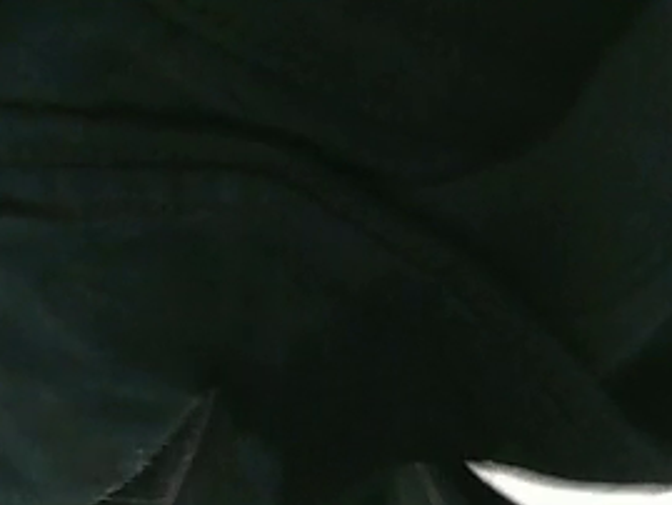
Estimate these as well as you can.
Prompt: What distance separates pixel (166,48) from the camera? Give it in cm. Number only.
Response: 11.7

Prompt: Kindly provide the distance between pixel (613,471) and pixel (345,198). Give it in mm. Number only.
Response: 51

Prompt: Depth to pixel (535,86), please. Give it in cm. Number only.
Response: 11.0

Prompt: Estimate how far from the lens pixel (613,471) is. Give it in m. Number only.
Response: 0.129

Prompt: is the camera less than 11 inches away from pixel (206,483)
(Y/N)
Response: Y

